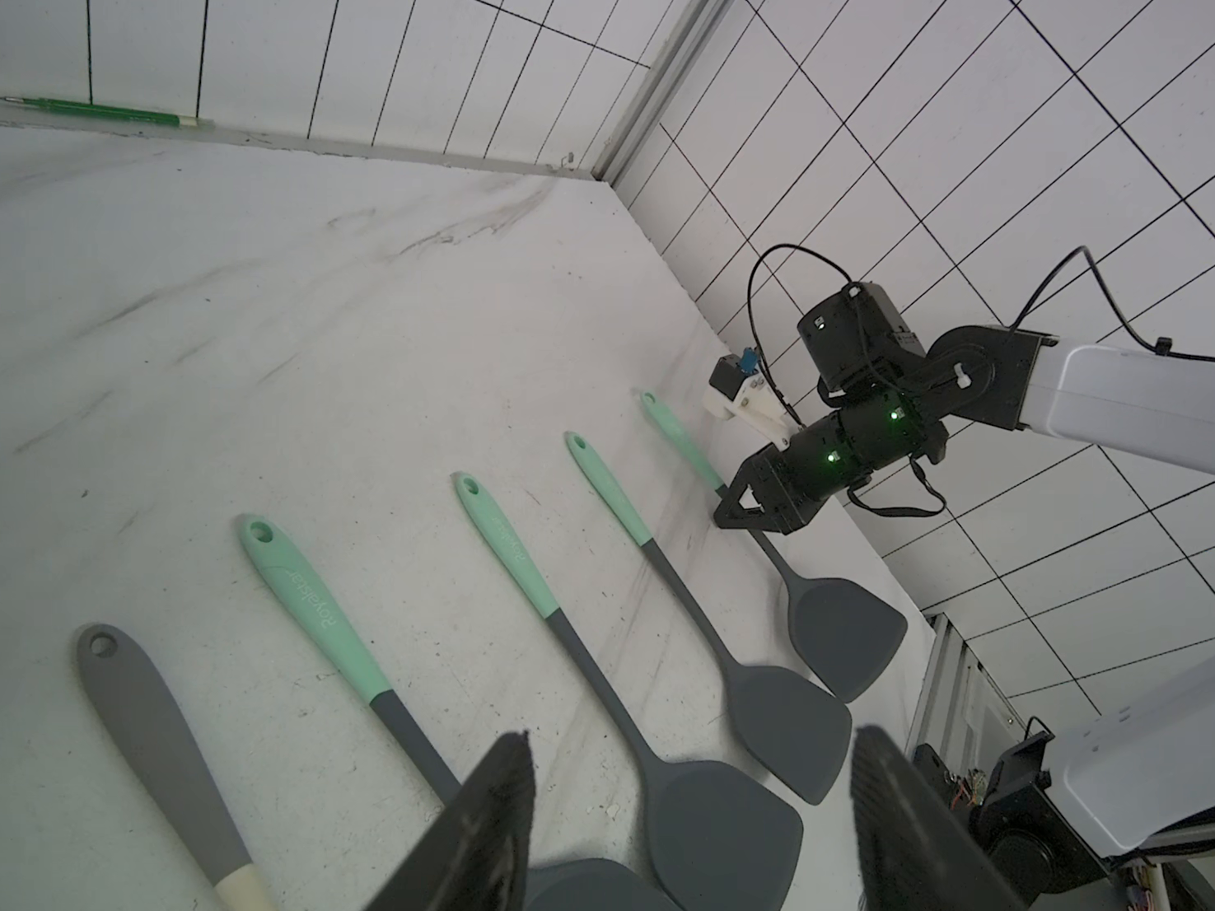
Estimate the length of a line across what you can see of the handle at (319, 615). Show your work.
Real size ≈ 11.0 cm
Opposite edges: (243, 514), (379, 693)
Size in pixels = sqrt((379 - 243)^2 + (693 - 514)^2) = 225 px
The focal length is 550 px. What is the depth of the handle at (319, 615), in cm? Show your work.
Distance from the camera = focal length * real size / size in pixels = 550 * 11.0 / 225 = 26.9 cm
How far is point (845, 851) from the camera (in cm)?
41.6
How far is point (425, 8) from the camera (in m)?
0.451
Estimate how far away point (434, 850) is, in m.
0.069
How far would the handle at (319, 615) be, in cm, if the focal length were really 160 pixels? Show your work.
Distance from the camera = focal length * real size / size in pixels = 160 * 11.0 / 225 = 7.8 cm
